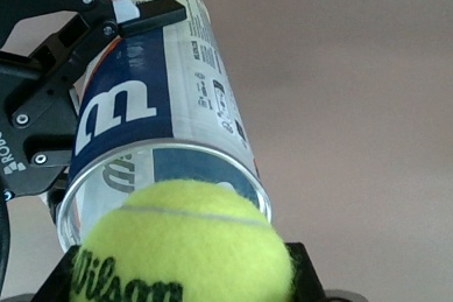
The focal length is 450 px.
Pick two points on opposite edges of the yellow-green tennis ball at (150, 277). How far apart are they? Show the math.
True size ≈ 6.0 cm
Edges: (73, 277), (291, 277)
Size in pixels = 291 - 73 = 218 px
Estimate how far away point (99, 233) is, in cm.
12.6
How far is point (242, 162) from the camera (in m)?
0.17
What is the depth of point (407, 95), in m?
0.37
